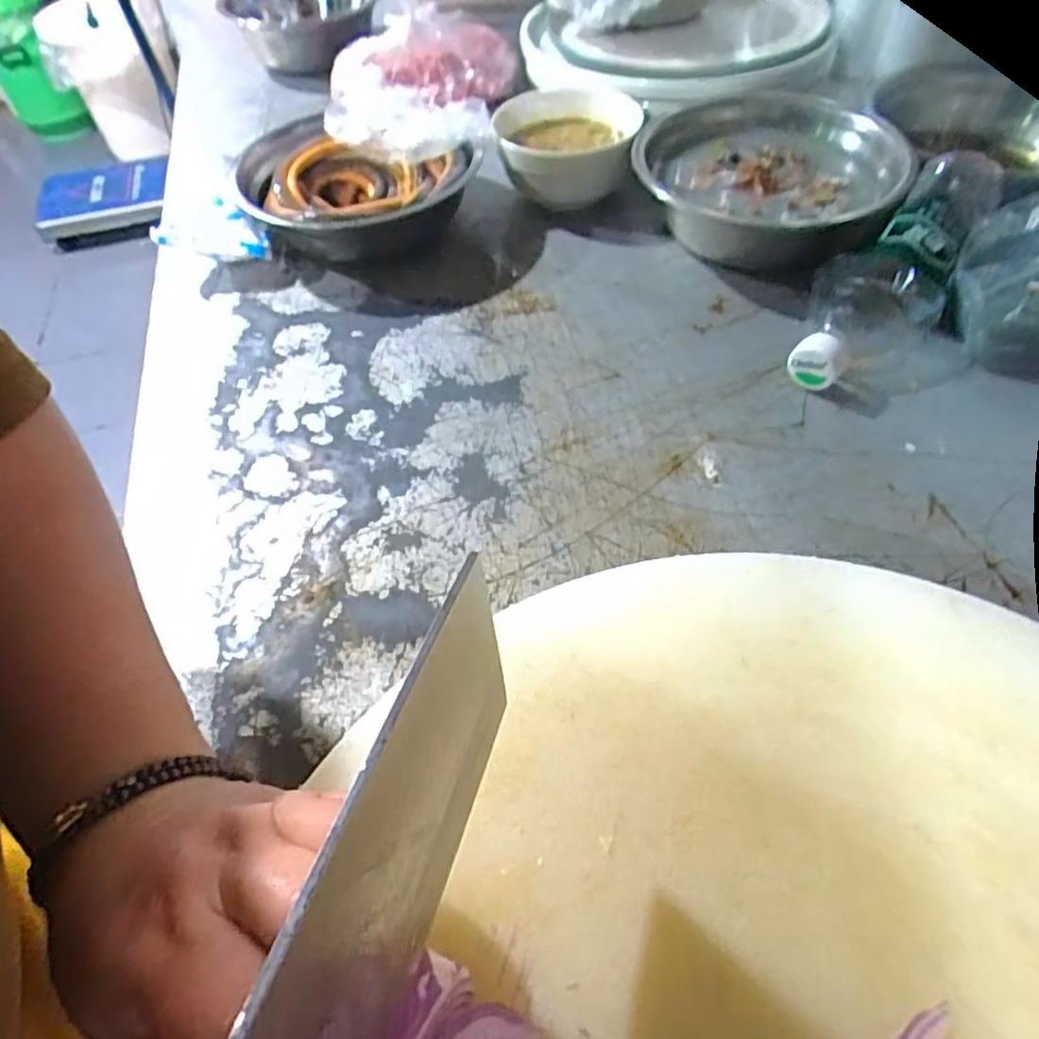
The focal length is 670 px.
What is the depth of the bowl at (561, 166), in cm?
58.2
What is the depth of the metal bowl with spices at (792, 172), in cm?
54.7
